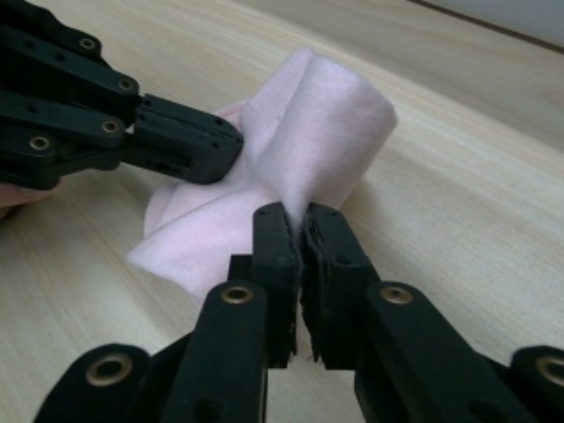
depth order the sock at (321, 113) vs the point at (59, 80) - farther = point at (59, 80)
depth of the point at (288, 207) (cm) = 9.3
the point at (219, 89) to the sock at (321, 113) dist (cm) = 12.4
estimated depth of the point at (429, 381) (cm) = 4.8
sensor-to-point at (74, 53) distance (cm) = 13.5
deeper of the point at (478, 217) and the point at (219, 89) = point at (219, 89)
